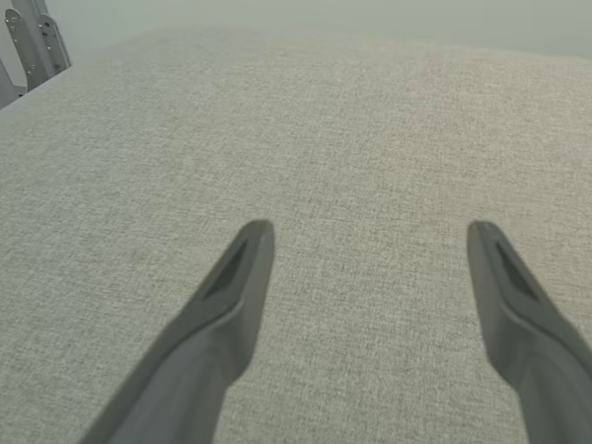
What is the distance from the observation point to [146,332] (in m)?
0.196

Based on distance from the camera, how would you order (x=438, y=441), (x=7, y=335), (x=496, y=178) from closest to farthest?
(x=438, y=441) < (x=7, y=335) < (x=496, y=178)

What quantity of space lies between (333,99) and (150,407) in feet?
0.900

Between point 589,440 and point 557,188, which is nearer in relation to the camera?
point 589,440

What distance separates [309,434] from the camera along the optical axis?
0.165 meters

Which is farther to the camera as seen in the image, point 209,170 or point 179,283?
point 209,170

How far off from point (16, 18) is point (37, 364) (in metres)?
0.785

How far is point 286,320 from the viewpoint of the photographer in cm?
19.4

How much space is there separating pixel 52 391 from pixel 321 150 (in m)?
0.169

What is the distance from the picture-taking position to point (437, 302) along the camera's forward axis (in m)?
0.193

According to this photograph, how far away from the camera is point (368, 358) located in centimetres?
18.0

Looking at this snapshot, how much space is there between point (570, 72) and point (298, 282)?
28.6cm

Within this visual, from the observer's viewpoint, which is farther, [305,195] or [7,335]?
[305,195]

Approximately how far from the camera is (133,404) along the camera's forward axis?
7.1 centimetres

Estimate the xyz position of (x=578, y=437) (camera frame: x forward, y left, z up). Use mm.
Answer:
(62, -39, -30)

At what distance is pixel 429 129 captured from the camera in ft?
0.932

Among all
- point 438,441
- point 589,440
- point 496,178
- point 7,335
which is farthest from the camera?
point 496,178

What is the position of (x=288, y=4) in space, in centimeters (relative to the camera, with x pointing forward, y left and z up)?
(71.4, 0.9, 32.1)

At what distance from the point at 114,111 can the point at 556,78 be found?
1.018 feet

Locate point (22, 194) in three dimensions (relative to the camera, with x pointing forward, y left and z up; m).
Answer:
(0.266, 0.140, 0.014)

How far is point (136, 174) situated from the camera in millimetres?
270

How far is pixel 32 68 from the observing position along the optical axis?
2.755 feet

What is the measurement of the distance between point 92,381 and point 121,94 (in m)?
0.223
